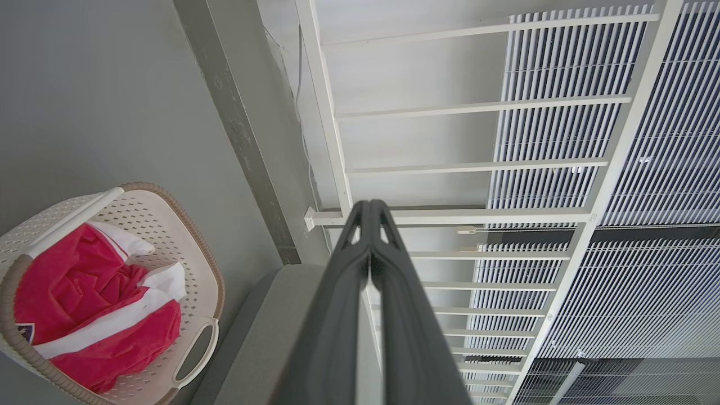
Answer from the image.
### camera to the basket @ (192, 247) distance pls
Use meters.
0.441 m

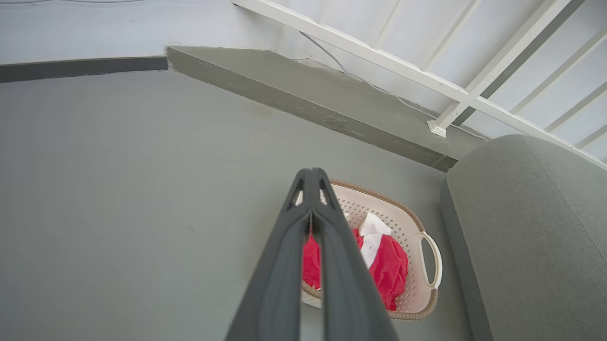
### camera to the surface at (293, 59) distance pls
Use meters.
0.930 m

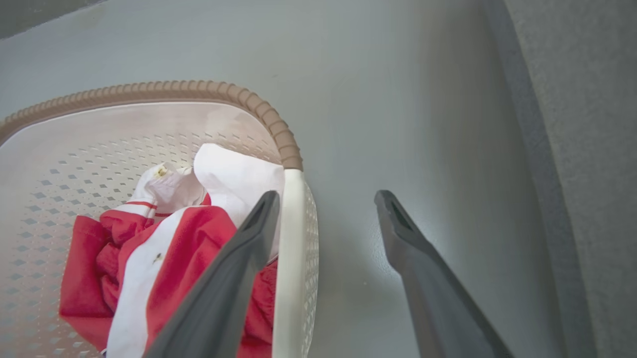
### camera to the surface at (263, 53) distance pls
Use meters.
0.332 m

